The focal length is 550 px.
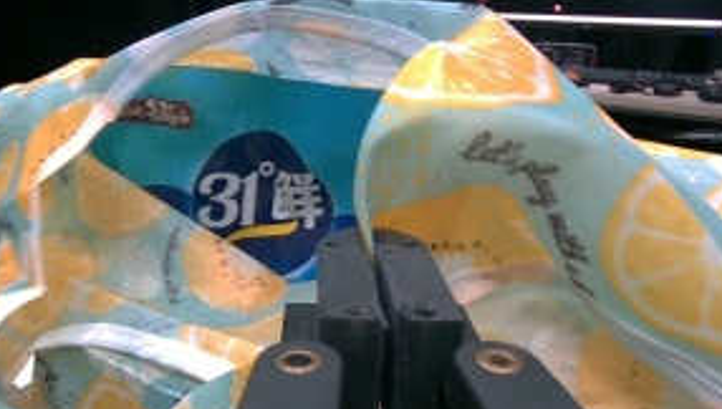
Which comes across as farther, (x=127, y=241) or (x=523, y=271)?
(x=127, y=241)

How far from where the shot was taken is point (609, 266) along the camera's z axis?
9.9 cm

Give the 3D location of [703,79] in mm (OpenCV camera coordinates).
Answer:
(825, -300, 1408)

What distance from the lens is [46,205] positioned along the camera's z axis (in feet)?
0.641

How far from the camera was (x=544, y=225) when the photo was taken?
0.106 meters

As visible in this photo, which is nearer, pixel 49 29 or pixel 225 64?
pixel 225 64

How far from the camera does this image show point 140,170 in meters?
0.233

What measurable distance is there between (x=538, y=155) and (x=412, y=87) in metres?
0.030

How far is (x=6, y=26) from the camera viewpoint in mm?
1231

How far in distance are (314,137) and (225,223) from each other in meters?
0.057

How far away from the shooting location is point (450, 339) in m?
0.077

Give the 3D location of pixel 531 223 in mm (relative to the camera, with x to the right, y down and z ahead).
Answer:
(32, 4, 108)

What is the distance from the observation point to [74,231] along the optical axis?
195 millimetres

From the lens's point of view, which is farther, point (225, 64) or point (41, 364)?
point (225, 64)

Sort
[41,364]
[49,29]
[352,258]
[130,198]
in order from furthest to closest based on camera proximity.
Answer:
[49,29]
[130,198]
[41,364]
[352,258]

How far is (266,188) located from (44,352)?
4.12 inches

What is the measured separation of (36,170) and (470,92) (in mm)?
173

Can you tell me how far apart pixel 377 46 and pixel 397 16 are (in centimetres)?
1.2

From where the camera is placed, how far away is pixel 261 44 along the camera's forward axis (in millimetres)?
206

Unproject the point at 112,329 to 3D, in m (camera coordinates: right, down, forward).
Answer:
(-0.081, 0.041, 0.171)

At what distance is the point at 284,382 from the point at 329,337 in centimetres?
1.5

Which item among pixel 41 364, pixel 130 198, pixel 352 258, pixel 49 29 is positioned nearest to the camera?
pixel 352 258

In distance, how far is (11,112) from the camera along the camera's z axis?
0.217 metres
